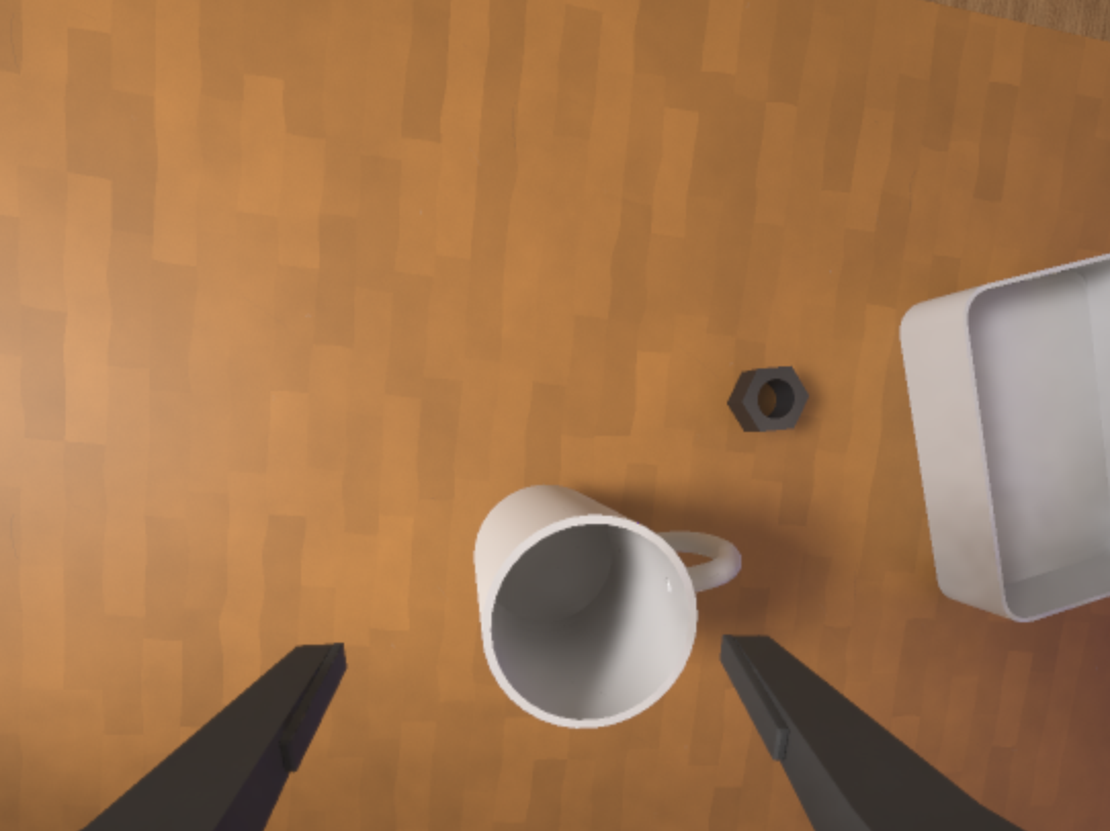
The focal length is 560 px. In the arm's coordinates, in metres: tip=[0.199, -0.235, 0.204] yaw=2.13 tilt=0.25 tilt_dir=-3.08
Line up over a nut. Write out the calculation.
Nut: at (783, 394)
Spot straight below the gripper: (486, 506)
Gap right in the image ≈ 0.158 m
Gap up in the image ≈ 0.057 m
Image right, in the arm's axes = (cos(yaw), sin(yaw)) = (cos(2.13), sin(2.13)) = (-0.531, 0.848)
Image up, in the arm's axes = (-sin(yaw), cos(yaw)) = (-0.848, -0.531)
Move = gap right · image right + gap up · image up = 0.158 · (-0.531, 0.848) + 0.057 · (-0.848, -0.531) = (-0.132, 0.104) m
Target = tip + move = (0.199, -0.235) + (-0.132, 0.104) = (0.067, -0.131) m
Length of the move = √((-0.132)² + 0.104²) = 0.168 m
Lined up before the move (within 0.02 m)? 0.168 ≥ 0.02, so no
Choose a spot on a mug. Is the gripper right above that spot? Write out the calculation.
Mug: at (588, 604)
Spot straight below the gripper: (486, 506)
Gap right in the image ≈ 0.052 m
Gap up in the image ≈ -0.054 m
Image right, in the arm's axes = (cos(yaw), sin(yaw)) = (cos(2.13), sin(2.13)) = (-0.531, 0.848)
Image up, in the arm's axes = (-sin(yaw), cos(yaw)) = (-0.848, -0.531)
Move = gap right · image right + gap up · image up = 0.052 · (-0.531, 0.848) + (-0.054) · (-0.848, -0.531) = (0.018, 0.073) m
Target = tip + move = (0.199, -0.235) + (0.018, 0.073) = (0.217, -0.162) m
Length of the move = √(0.018² + 0.073²) = 0.075 m
Lined up (within 0.02 m)? 0.075 ≥ 0.02, so no
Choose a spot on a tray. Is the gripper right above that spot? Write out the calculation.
Tray: at (1051, 434)
Spot straight below the gripper: (486, 506)
Gap right in the image ≈ 0.329 m
Gap up in the image ≈ 0.032 m
Image right, in the arm's axes = (cos(yaw), sin(yaw)) = (cos(2.13), sin(2.13)) = (-0.531, 0.848)
Image up, in the arm's axes = (-sin(yaw), cos(yaw)) = (-0.848, -0.531)
Move = gap right · image right + gap up · image up = 0.329 · (-0.531, 0.848) + 0.032 · (-0.848, -0.531) = (-0.202, 0.262) m
Target = tip + move = (0.199, -0.235) + (-0.202, 0.262) = (-0.003, 0.027) m
Length of the move = √((-0.202)² + 0.262²) = 0.331 m
Lined up (within 0.02 m)? 0.331 ≥ 0.02, so no
